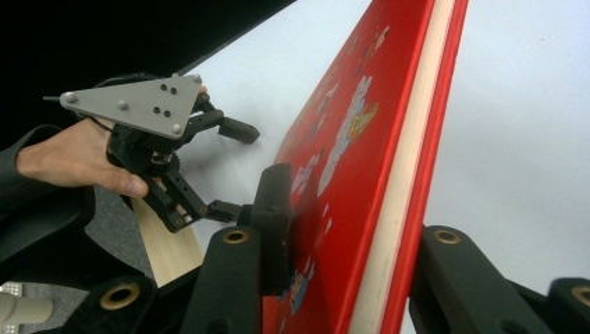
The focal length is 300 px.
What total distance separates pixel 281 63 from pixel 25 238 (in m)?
0.33

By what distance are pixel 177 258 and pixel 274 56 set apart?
0.27 metres

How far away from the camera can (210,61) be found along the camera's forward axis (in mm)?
427

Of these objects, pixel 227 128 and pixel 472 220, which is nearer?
pixel 472 220

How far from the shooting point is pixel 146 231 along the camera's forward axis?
34.5 cm

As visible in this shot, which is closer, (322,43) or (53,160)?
(53,160)

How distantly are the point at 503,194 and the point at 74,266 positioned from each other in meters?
0.48

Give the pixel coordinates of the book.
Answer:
(362, 139)

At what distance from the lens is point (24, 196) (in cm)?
26.6

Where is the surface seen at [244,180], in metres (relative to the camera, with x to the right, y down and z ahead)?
(-0.053, 0.014, 0.318)

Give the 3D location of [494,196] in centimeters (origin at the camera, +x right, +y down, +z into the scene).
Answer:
(16.3, 2.4, 24.5)

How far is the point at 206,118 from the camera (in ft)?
0.98

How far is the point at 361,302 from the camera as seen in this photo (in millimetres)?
62

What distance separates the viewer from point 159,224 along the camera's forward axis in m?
0.34

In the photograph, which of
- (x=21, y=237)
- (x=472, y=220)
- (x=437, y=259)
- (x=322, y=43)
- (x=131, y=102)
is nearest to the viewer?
(x=437, y=259)

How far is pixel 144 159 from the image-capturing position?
0.797ft

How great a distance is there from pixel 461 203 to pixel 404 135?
0.21 metres

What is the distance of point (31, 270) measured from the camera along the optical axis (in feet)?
1.12
